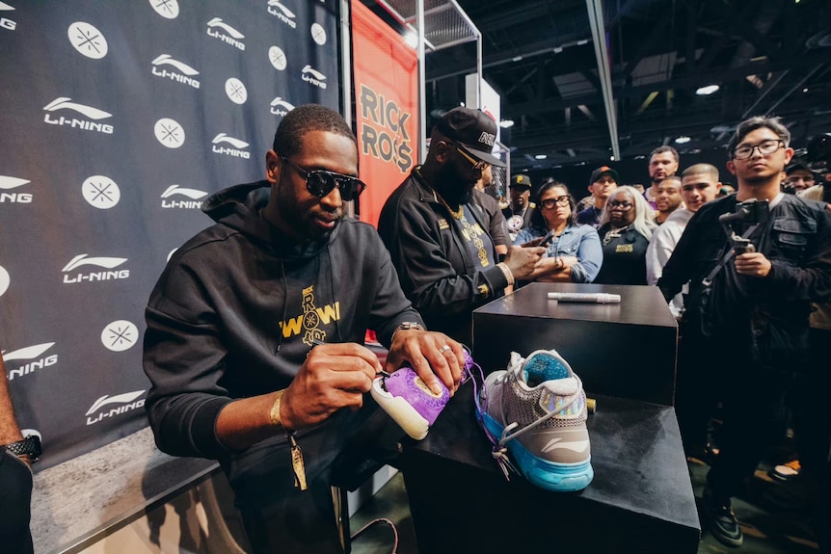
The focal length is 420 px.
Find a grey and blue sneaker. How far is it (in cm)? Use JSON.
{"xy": [539, 420], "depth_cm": 63.3}
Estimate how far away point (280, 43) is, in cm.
163.4
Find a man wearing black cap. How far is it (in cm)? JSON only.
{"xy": [451, 228], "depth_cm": 140.2}
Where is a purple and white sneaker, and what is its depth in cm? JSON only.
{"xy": [412, 399], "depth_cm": 72.2}
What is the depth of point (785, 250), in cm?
131.3
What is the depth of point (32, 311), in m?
1.006
